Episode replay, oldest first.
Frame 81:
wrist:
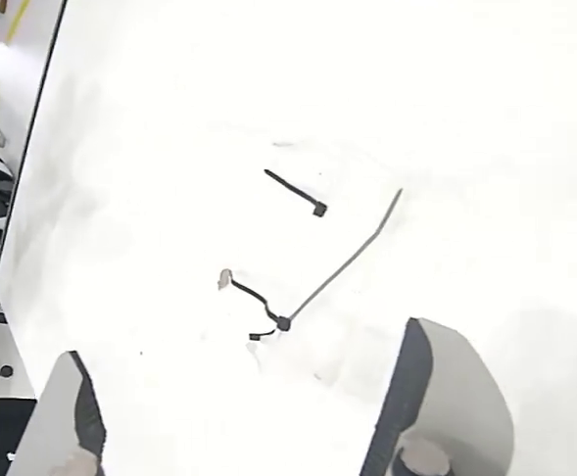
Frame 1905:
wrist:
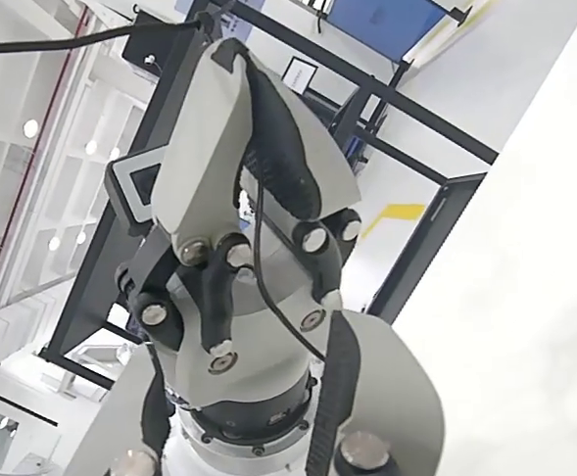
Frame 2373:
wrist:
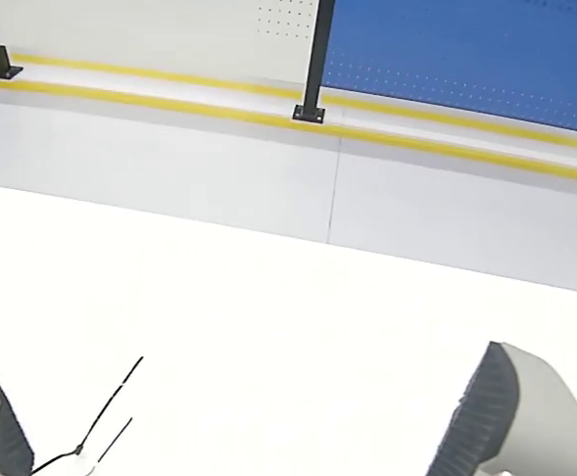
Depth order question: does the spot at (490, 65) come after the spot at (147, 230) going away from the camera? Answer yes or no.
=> yes
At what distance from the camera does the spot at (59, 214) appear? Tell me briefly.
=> I'd say 0.570m.
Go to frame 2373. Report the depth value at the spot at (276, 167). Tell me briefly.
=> It's about 1.799m away.
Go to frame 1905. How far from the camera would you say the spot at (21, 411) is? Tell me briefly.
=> About 4.338m.
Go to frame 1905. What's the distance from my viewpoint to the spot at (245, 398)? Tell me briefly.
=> Estimated at 0.185m.
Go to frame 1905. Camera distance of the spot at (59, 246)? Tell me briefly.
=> I'd say 5.392m.
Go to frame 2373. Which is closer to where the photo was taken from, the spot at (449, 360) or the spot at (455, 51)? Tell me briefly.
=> The closer one is the spot at (449, 360).
